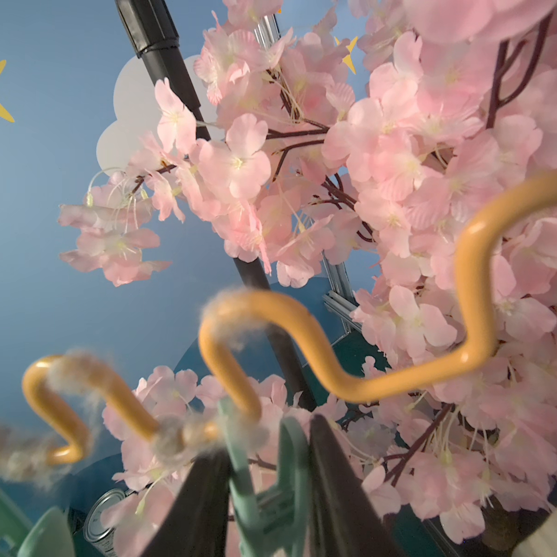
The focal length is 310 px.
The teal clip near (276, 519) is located 0.019 m from the end effector's fingertips.
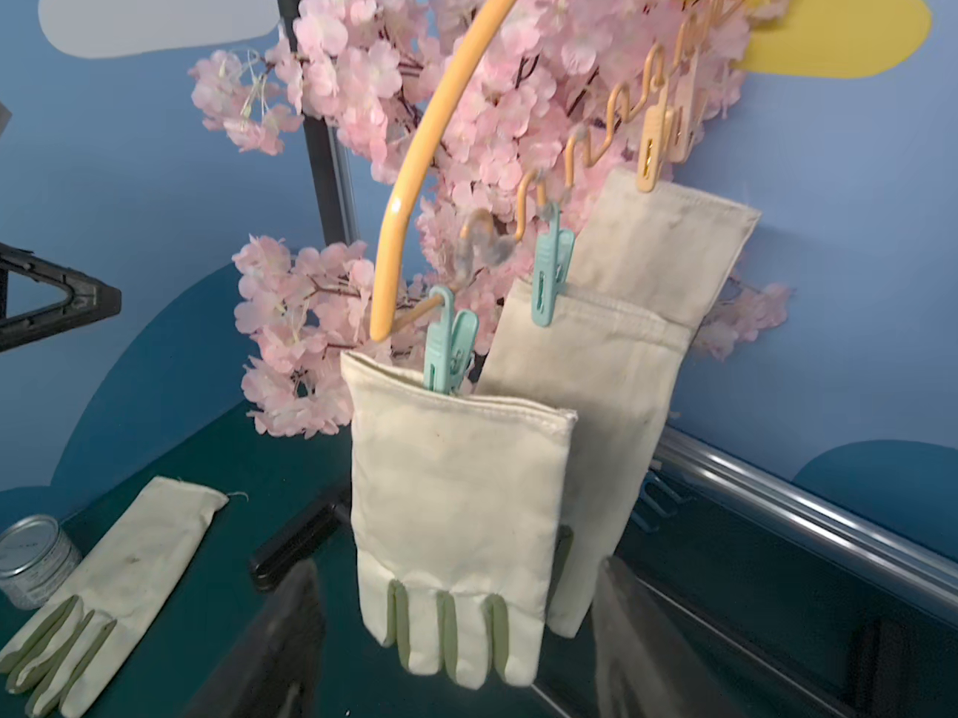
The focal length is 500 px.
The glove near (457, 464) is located 0.117 m from the end effector's fingertips.
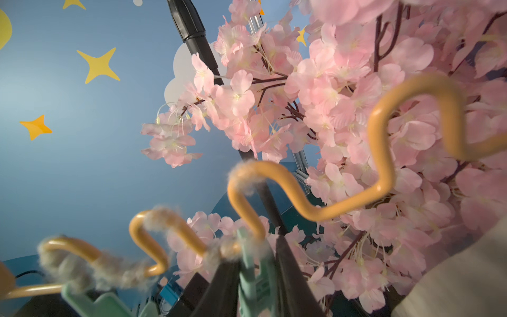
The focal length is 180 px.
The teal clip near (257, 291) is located 0.022 m from the end effector's fingertips.
